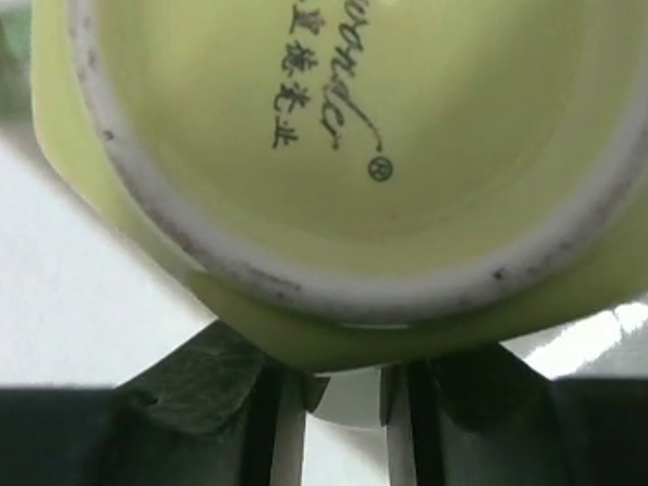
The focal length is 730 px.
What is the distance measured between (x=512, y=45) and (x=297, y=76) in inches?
0.96

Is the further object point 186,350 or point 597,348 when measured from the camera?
point 597,348

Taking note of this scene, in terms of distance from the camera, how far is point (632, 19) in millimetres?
75

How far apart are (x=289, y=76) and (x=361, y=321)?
2.9 centimetres

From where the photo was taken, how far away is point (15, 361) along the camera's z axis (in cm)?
24.0

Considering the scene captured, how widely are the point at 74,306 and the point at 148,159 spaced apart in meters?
0.155

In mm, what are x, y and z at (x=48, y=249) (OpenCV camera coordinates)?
(-81, 2, 219)

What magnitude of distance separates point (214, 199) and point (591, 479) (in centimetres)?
5.7

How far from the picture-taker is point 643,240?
0.081m

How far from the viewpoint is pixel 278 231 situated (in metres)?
0.083

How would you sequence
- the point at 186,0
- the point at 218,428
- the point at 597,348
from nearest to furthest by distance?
1. the point at 218,428
2. the point at 186,0
3. the point at 597,348

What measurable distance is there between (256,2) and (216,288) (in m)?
0.033

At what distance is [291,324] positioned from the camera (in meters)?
0.086

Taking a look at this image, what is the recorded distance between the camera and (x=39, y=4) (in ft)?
0.279

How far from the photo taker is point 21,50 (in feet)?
0.630

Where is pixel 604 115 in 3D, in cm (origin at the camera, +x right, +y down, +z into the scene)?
(3.1, -1.4, 7.7)

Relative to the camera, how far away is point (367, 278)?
0.264 feet

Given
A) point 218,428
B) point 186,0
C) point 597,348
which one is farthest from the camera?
point 597,348

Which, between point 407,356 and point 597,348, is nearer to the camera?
point 407,356

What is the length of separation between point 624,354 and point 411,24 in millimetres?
128

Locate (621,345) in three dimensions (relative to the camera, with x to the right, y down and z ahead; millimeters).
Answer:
(72, 25, 175)

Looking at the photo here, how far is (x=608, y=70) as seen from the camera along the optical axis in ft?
0.252
